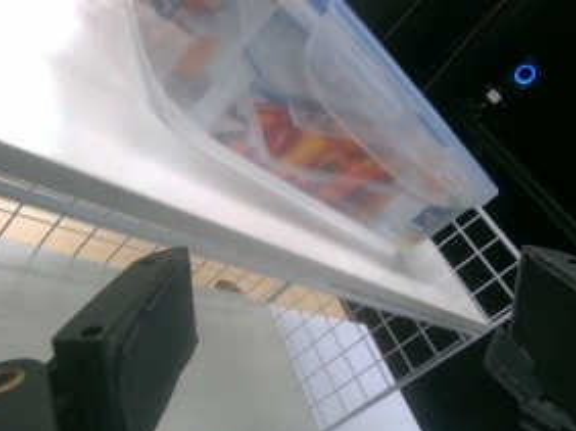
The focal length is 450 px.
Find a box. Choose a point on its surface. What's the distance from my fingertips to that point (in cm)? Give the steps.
Where the fingertips would meet: pixel (348, 274), depth ≈ 11.4 cm
Box: pixel (276, 70), depth ≈ 14.7 cm
Ahead = object depth - fingertip depth = 14.7 - 11.4 = 3.3 cm
Right of the fingertips ≈ -2.1 cm
Down from the fingertips ≈ -6.6 cm
Total distance = √(ahead² + right² + down²) = √(3.3² + (-2.1)² + (-6.6)²) = 7.7 cm
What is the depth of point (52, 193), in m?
0.109
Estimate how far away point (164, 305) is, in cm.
8.0
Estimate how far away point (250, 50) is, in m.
0.143
